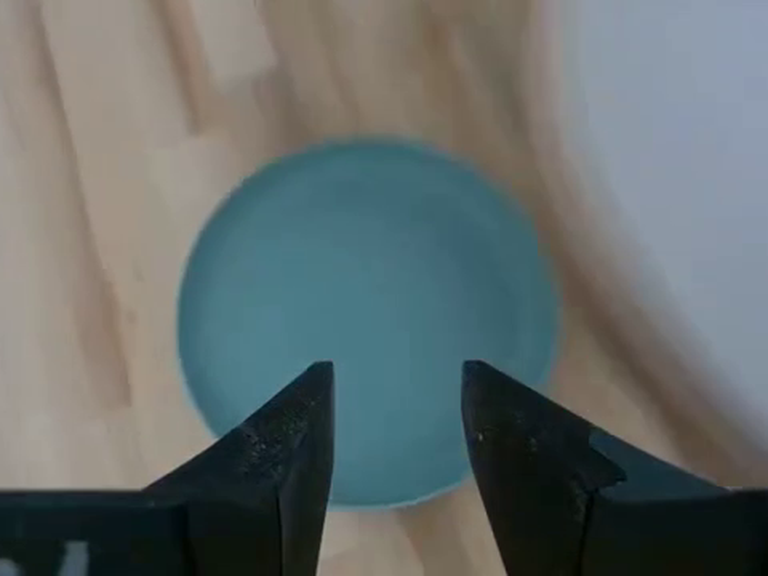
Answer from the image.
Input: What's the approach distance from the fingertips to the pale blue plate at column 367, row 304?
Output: Still 16.3 centimeters.
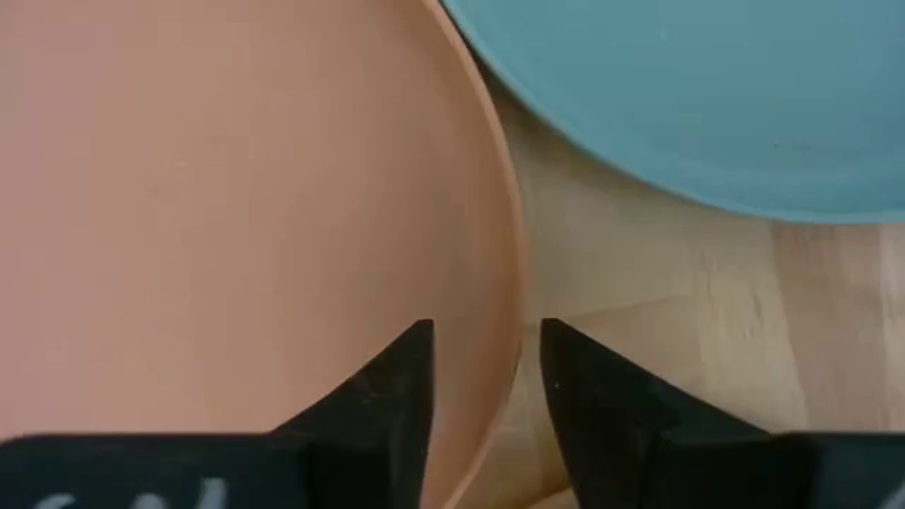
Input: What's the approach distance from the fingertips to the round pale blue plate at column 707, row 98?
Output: Still 2.1 centimeters.
